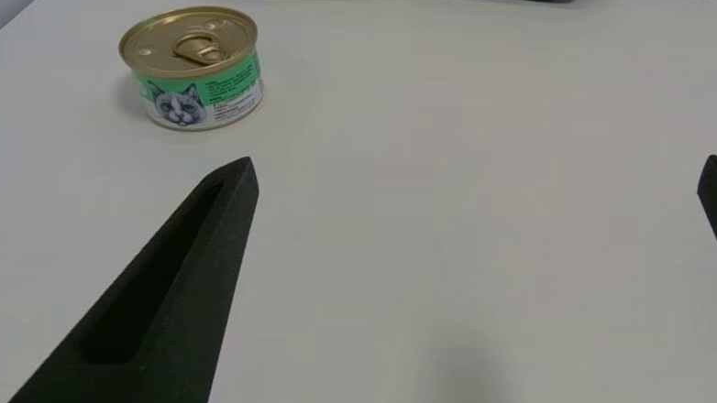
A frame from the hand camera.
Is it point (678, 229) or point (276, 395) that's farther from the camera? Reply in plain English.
Point (678, 229) lies farther out.
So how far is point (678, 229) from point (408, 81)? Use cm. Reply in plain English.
I get 17.0 cm.
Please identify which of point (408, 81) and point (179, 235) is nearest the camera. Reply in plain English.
Should be point (179, 235).
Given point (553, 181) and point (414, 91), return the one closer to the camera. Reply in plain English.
I'd say point (553, 181).
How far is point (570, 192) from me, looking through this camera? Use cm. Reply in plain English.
Point (570, 192) sits about 26.0 cm away.
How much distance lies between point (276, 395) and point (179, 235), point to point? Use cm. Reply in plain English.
That's roughly 11.5 cm.
